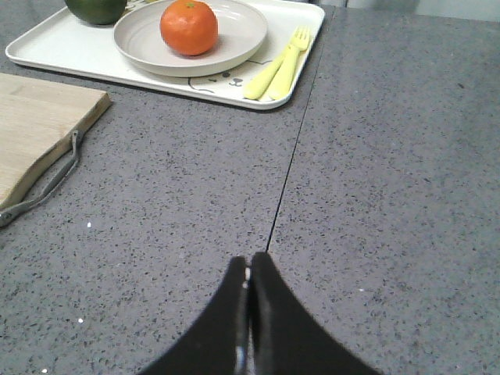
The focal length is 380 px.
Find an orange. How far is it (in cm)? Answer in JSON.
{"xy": [188, 21], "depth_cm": 46.1}
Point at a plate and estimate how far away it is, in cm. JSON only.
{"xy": [139, 42], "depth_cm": 53.0}
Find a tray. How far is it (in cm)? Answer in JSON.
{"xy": [82, 48], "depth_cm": 52.1}
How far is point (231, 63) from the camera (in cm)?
46.0
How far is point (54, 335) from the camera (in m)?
0.260
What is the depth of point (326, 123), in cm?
41.2
